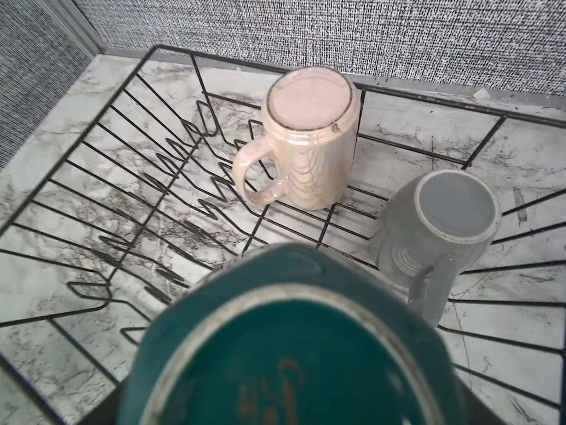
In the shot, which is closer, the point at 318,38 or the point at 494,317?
the point at 494,317

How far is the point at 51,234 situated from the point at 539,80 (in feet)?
2.47

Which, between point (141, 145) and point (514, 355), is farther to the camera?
point (141, 145)

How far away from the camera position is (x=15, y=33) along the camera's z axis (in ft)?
1.55

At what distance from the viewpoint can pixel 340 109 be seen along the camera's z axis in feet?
0.60

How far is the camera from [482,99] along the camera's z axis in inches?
12.77

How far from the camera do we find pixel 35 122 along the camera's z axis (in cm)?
53.5

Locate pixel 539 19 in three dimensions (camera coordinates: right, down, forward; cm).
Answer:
(31.1, -21.8, 27.2)

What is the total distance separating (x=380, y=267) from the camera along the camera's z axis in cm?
23.9

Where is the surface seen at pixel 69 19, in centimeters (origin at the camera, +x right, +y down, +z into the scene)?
(-47.8, -40.6, 52.6)

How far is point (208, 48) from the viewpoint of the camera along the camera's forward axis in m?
0.48

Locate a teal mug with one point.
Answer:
(289,367)

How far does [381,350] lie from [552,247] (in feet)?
1.05

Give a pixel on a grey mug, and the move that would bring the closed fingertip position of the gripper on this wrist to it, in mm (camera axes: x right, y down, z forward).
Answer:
(435,227), offset (100, -38, 58)

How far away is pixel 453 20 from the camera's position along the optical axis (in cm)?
30.3

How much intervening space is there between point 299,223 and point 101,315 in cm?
27.6

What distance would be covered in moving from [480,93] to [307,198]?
1.026 feet

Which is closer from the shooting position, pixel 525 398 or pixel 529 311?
pixel 525 398

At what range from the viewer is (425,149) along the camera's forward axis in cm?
31.4
